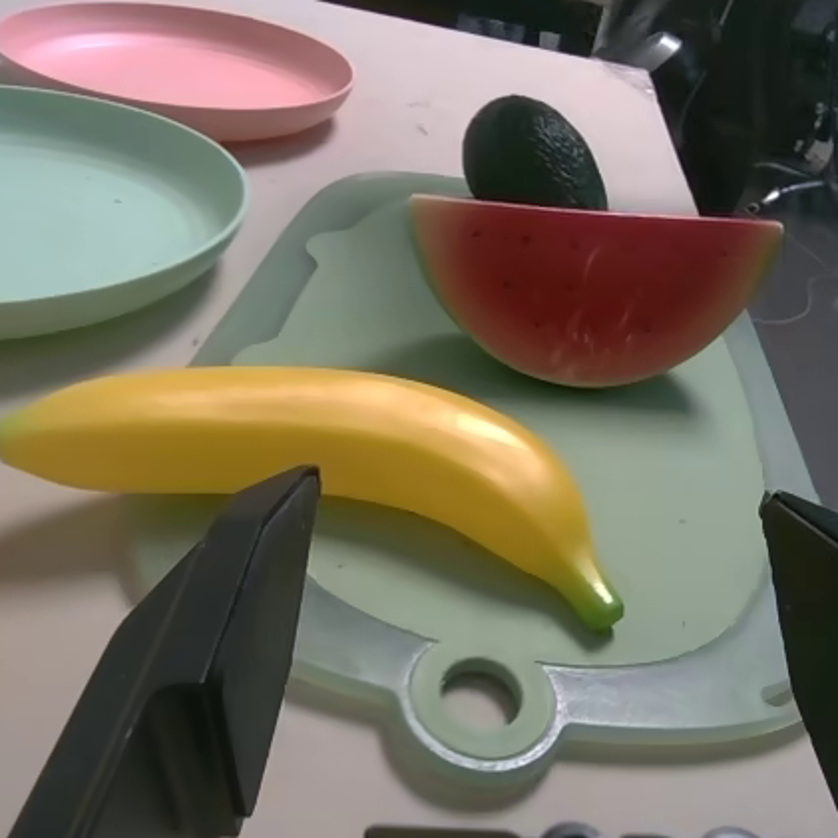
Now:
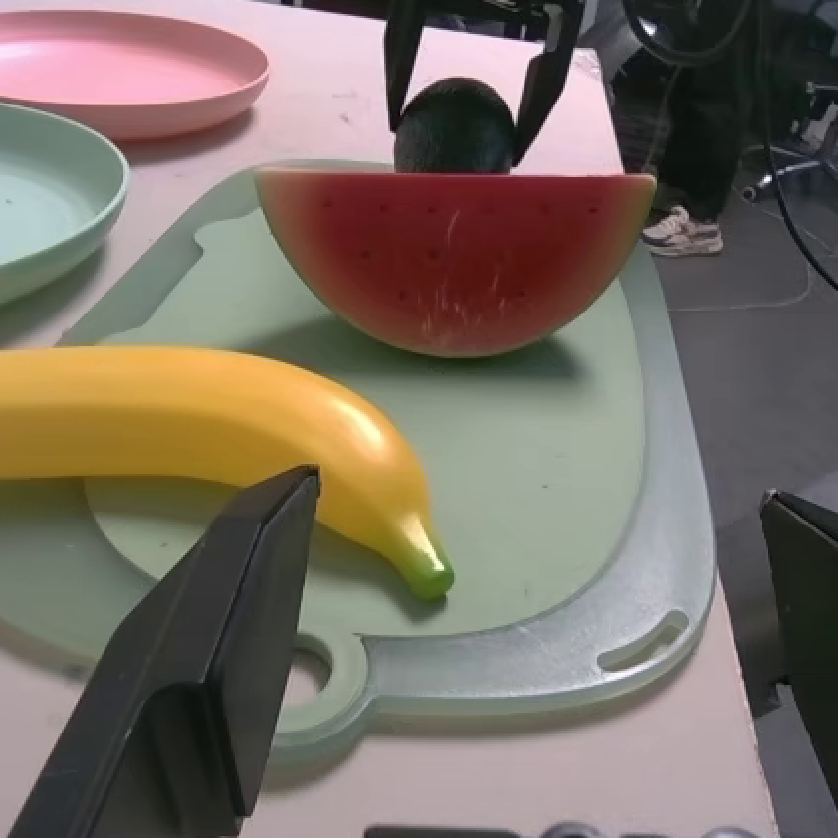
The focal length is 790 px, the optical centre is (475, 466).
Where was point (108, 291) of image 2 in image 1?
[234, 302]
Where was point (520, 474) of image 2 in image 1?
[657, 508]
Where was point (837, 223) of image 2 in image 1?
[836, 244]
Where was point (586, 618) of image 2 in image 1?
[743, 653]
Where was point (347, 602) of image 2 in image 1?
[524, 631]
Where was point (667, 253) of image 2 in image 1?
hidden
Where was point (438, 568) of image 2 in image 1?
[608, 600]
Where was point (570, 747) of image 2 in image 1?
[743, 777]
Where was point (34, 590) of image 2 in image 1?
hidden
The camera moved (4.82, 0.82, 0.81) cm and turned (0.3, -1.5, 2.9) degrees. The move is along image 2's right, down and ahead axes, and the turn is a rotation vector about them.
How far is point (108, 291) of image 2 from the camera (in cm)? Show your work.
In image 1: (234, 302)
Lens distortion: small
With the camera's turn undone = (234, 302) rotated by (-0.3, 1.5, -2.9) degrees = (249, 319)
Parallax in x = 249 - 108 = 141 px
Pixels from centre = 249 - 475 = -226 px
Depth = (focal length × move right - pixels from centre × move ahead) / parallax = (790 × 4.82 - (-226) × 0.81) / 141 = (3807.8 - (-183.06)) / 141 = 3990.86 / 141 = 28.3 cm
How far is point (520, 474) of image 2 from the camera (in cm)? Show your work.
In image 1: (657, 508)
Lens distortion: small
With the camera's turn undone = (657, 508) rotated by (-0.3, 1.5, -2.9) degrees = (681, 503)
Parallax in x = 681 - 520 = 161 px
Pixels from centre = 681 - 475 = 206 px
Depth = (focal length × move right - pixels from centre × move ahead) / parallax = (790 × 4.82 - 206 × 0.81) / 161 = (3807.8 - 166.86) / 161 = 3640.94 / 161 = 22.6 cm
